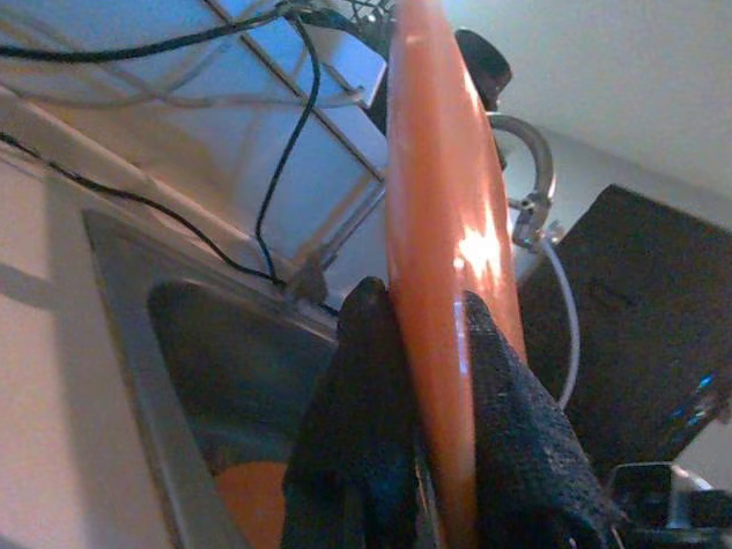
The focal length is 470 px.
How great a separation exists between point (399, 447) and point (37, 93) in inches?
17.76

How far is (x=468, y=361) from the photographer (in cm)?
6.8

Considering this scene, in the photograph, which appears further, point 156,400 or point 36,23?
point 36,23

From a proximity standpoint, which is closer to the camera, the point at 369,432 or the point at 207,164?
the point at 369,432

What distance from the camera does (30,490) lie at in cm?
16.0

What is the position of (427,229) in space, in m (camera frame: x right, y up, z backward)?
(0.010, 0.007, -0.078)

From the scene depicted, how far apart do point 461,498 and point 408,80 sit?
0.252 feet

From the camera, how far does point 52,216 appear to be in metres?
0.337

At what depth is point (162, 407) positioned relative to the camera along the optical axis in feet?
0.800

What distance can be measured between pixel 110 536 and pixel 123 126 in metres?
0.372

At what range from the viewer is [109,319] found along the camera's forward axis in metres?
0.284

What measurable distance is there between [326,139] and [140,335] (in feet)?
1.123

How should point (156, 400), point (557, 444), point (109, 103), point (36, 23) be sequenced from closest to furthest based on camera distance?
point (557, 444)
point (156, 400)
point (36, 23)
point (109, 103)

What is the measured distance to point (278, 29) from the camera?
43.5 centimetres

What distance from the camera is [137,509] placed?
7.16 inches

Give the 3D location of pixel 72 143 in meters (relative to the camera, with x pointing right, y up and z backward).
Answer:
(-0.258, 0.115, -0.407)

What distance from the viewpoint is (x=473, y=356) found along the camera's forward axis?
69mm

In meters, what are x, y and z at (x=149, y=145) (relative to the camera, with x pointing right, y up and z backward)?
(-0.210, 0.125, -0.449)

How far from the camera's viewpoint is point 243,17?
41.1 centimetres

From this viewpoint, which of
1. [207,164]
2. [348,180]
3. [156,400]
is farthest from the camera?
[348,180]

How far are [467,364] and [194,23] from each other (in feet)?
1.431

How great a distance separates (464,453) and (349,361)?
0.021 m

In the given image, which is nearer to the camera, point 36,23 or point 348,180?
point 36,23
